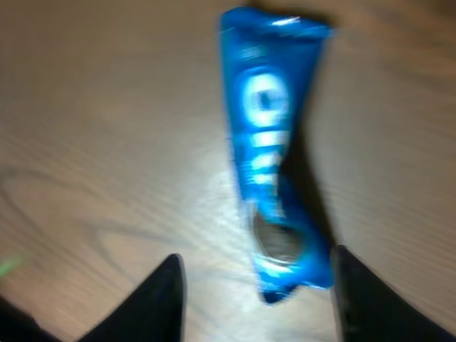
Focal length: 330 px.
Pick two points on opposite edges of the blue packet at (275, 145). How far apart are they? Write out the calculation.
True span ≈ 20.1 cm
Opposite edges: (275, 15), (277, 300)
Span in pixels = √((277 − 275)² + (300 − 15)²) = 285 px
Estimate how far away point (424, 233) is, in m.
0.214
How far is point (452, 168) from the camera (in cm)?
19.8
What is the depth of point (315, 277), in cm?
21.8
